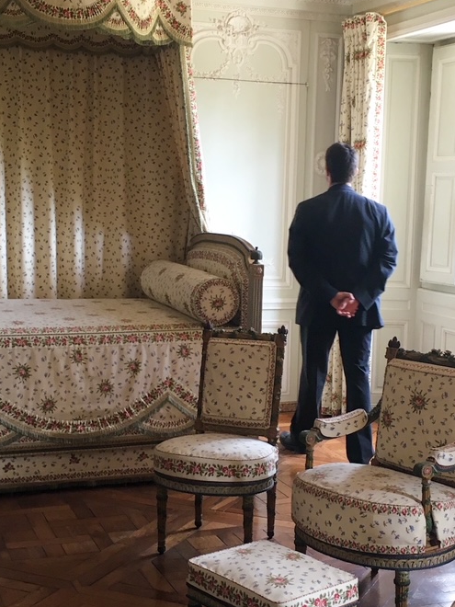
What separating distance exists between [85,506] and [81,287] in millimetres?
1715

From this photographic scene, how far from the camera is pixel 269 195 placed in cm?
620

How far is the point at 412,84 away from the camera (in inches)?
244

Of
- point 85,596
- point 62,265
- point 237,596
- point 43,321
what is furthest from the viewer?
point 62,265

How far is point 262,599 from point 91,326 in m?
2.23

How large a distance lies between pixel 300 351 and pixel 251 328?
64.4 inches

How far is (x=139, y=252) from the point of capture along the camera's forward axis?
5.82 metres

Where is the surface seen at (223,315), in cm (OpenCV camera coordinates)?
(-2, 6, 482)

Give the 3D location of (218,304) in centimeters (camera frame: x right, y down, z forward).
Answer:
(-5, 1, 480)

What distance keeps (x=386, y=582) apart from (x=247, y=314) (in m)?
1.70

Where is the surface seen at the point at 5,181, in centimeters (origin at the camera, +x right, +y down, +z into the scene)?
(-128, -70, 554)

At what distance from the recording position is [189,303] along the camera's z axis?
4.85 m

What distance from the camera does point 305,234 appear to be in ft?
15.9

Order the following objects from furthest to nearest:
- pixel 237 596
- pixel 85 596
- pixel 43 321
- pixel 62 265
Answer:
1. pixel 62 265
2. pixel 43 321
3. pixel 85 596
4. pixel 237 596

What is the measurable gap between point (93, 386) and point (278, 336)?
3.55 ft

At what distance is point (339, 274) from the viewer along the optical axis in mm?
4810

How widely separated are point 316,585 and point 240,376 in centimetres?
139

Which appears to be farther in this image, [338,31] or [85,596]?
[338,31]

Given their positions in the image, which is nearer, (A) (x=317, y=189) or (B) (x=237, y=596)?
(B) (x=237, y=596)

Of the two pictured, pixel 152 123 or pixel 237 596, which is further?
pixel 152 123

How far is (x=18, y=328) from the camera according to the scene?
14.9ft

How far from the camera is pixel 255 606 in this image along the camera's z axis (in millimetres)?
2729

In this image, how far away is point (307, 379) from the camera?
5.04 m
